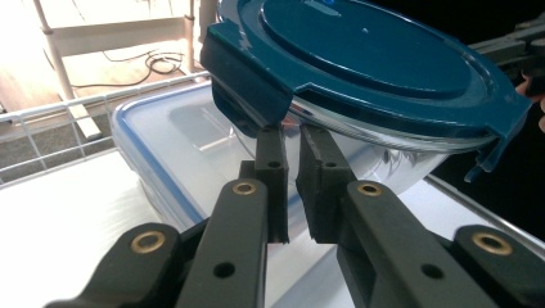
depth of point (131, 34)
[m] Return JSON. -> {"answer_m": 1.681}
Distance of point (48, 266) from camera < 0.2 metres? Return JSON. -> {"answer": false}
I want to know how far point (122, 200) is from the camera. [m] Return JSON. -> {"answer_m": 0.428}
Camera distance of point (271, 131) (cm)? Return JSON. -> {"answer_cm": 11.2}
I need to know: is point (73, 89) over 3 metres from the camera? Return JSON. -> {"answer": false}
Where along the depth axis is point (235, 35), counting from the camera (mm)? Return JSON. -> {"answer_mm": 140}
